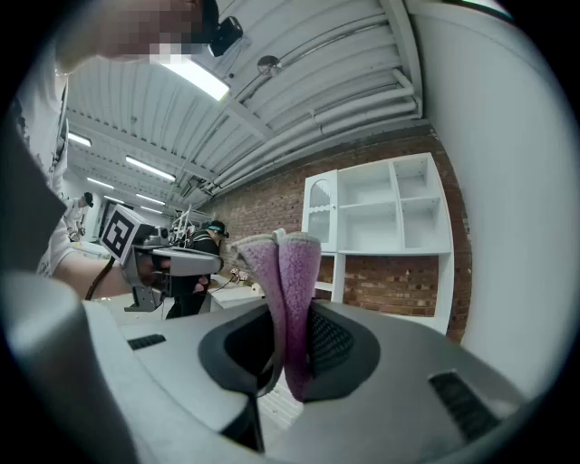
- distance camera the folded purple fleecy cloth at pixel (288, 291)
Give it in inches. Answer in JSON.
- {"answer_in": 3.4}
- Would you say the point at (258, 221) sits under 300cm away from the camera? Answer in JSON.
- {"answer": true}
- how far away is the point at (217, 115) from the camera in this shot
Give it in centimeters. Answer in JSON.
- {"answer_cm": 148.0}
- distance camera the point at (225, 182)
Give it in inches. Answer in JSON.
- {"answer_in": 102.9}
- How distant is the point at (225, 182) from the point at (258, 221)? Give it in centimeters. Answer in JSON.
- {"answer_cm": 135.5}
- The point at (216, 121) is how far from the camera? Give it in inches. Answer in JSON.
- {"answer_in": 62.4}
